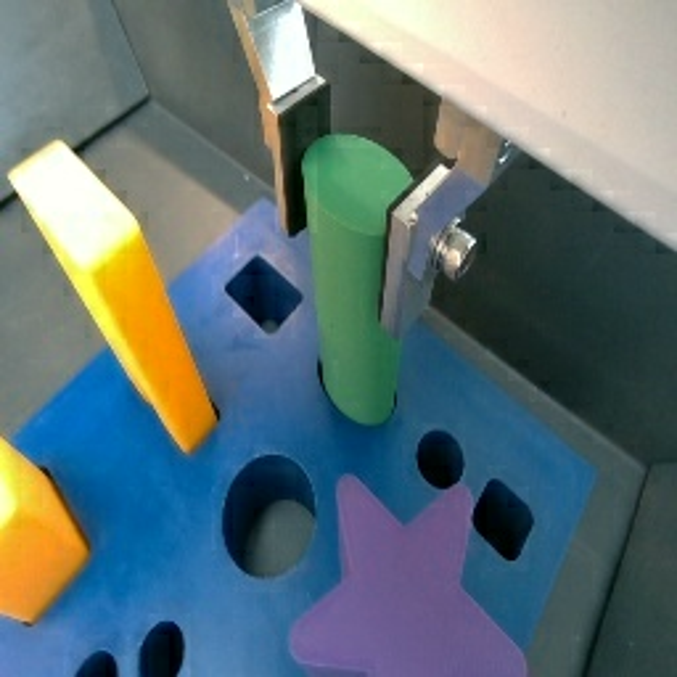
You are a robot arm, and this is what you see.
Need depth of the surface at (286,107) from the camera. Answer in millimeters. Number only.

125

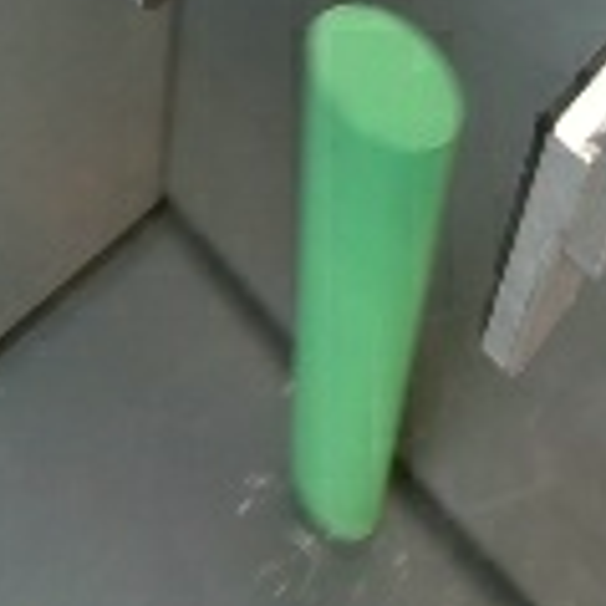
Need depth of the tall plain green peg located at (369,262) from the camera. Answer in millimeters. Number only.

202

